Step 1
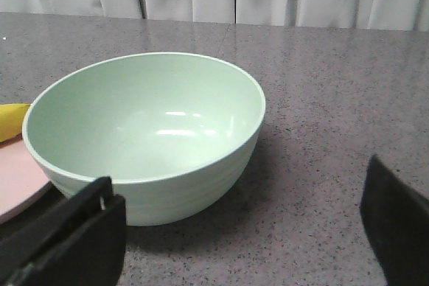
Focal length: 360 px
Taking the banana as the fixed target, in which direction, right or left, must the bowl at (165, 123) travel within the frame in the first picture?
left

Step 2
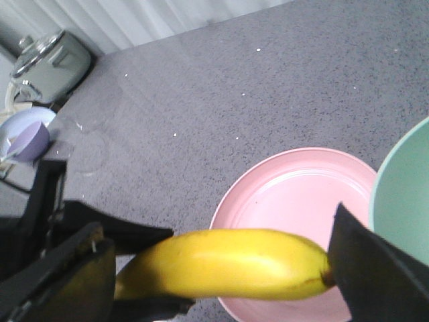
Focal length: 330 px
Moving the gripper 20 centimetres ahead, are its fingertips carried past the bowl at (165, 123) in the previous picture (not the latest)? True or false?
false

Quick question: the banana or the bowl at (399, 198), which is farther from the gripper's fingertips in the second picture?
the bowl

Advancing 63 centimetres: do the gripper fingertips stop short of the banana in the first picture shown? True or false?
false

